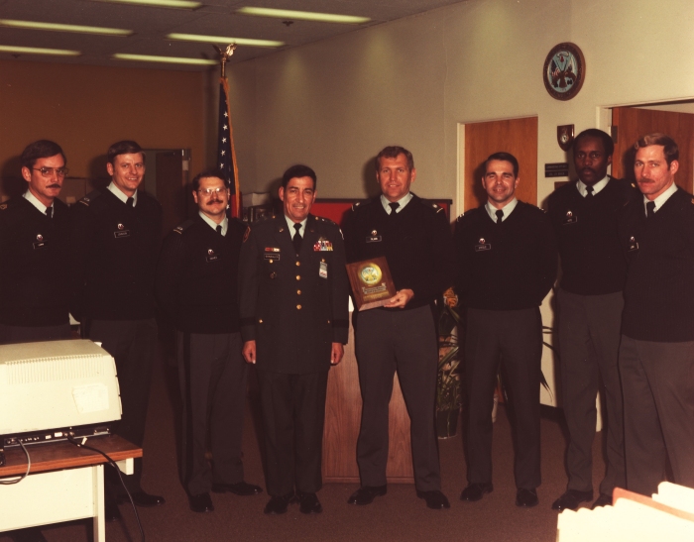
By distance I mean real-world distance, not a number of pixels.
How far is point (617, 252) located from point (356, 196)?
13.7ft

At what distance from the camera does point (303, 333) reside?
146 inches

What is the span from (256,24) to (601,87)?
11.0ft

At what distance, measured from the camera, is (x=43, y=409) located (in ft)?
7.91

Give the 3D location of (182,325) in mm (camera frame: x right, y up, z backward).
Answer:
(-784, -260, -3832)

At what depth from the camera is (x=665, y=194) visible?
11.1ft

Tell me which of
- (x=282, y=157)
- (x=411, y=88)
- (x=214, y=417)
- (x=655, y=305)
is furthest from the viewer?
(x=282, y=157)

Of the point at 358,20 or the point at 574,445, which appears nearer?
the point at 574,445

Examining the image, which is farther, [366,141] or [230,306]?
[366,141]

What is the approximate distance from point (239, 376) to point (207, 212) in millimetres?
813

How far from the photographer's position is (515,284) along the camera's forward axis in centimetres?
381

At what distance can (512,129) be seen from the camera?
6086 mm

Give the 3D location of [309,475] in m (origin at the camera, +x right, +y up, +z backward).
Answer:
(-0.18, -0.98, -3.84)

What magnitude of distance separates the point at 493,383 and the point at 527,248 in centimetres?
70

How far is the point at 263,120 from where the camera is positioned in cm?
913

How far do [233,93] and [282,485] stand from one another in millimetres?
6684

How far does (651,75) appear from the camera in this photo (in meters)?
4.93

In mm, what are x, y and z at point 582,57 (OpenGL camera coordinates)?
(1571, 1422, -5352)

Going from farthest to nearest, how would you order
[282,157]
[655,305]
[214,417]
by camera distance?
[282,157] > [214,417] > [655,305]

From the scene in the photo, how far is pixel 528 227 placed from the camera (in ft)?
12.6

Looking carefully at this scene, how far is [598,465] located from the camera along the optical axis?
4617 millimetres

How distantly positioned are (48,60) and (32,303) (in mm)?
6470
